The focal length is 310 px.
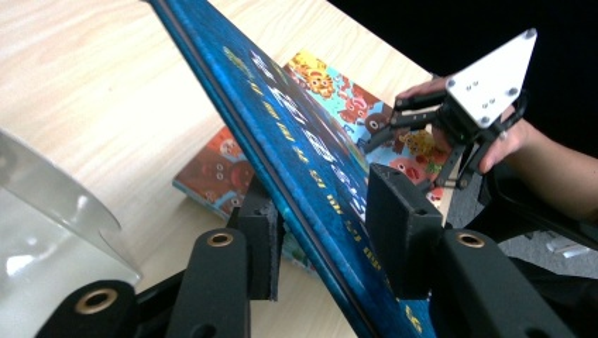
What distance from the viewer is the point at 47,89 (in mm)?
309

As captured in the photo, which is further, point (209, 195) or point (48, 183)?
point (209, 195)

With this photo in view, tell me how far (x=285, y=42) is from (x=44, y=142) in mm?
333

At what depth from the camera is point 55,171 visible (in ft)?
0.408

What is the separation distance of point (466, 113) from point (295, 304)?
252 millimetres

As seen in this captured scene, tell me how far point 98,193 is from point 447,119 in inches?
13.88

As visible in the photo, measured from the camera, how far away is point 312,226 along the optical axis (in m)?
0.078

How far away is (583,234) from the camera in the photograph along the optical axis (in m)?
0.494

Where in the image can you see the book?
(282,127)

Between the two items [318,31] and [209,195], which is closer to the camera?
[209,195]

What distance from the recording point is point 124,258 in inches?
10.15

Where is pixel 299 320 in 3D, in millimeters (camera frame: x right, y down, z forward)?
(1, 142, 286)

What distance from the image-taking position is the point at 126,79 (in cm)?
34.5

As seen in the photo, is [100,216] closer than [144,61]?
Yes

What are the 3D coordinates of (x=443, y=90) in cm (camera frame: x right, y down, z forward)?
(15.5, -8.4, 32.7)

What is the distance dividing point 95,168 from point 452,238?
31.7 centimetres

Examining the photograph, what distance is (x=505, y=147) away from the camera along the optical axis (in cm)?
34.2

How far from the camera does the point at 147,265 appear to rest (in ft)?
0.868
